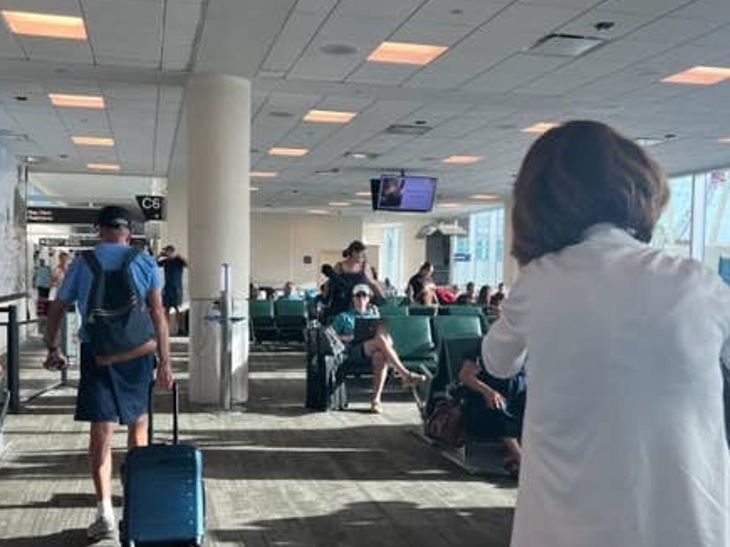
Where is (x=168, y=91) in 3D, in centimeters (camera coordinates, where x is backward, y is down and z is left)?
(-970, -220, 238)

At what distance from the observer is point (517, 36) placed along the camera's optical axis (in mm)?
7524

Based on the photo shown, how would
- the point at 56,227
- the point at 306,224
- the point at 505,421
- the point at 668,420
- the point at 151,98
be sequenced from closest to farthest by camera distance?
the point at 668,420, the point at 505,421, the point at 151,98, the point at 56,227, the point at 306,224

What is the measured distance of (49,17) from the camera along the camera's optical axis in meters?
7.04

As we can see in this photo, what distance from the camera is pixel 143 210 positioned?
1971cm

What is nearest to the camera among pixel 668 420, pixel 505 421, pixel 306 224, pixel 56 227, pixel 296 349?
pixel 668 420

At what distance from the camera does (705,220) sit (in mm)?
18166

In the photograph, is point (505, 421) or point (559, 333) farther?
point (505, 421)

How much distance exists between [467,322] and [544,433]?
6.57 metres

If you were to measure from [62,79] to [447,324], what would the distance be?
5207mm

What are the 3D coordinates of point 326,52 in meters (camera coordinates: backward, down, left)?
(-8.10, -2.20, 0.39)

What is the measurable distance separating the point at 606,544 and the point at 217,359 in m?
7.49

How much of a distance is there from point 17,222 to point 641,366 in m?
16.4

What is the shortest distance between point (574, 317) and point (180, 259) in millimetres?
11614

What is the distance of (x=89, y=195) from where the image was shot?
85.7 ft

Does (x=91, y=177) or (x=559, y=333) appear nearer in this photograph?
(x=559, y=333)

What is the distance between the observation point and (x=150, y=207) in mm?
19518

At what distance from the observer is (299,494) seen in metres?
4.88

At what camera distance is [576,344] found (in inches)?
45.5

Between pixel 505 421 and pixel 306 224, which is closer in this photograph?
pixel 505 421

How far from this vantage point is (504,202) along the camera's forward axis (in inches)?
938

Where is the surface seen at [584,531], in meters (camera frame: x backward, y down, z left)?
(-1.13, 0.36, -0.31)

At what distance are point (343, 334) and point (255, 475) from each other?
10.3ft
